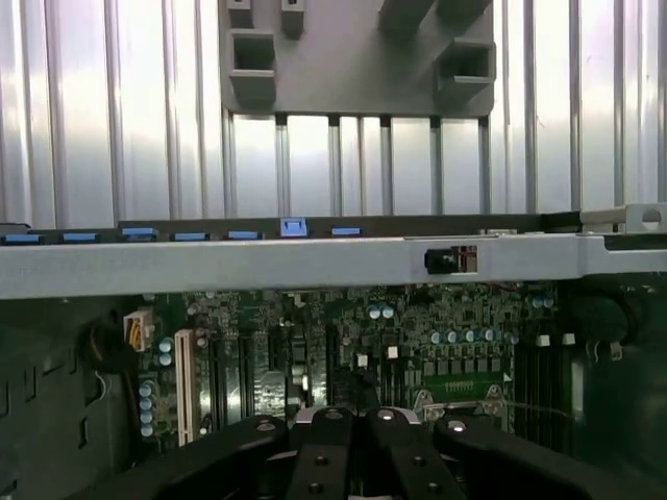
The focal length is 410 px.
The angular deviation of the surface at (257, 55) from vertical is 21 deg.
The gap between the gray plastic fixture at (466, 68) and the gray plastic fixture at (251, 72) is 11.7 centimeters.
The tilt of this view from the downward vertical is 7 deg.
